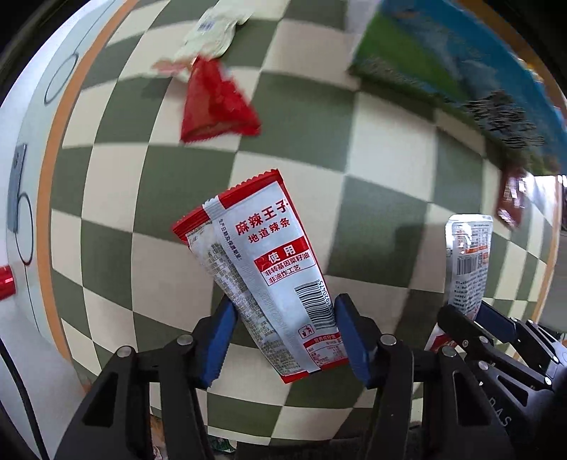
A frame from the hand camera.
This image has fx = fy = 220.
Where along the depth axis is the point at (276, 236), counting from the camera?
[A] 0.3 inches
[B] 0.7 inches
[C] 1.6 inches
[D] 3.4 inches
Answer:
[D] 3.4 inches
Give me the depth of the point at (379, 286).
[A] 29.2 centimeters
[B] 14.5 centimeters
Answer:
[B] 14.5 centimeters
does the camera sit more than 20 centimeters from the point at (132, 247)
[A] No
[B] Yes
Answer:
[A] No
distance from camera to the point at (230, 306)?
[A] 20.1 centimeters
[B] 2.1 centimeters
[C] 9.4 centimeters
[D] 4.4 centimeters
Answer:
[C] 9.4 centimeters
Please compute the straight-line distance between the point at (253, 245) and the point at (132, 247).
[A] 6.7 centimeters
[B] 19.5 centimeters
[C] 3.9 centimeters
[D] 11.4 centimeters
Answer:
[D] 11.4 centimeters
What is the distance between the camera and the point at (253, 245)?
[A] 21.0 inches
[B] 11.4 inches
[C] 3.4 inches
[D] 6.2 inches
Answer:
[C] 3.4 inches
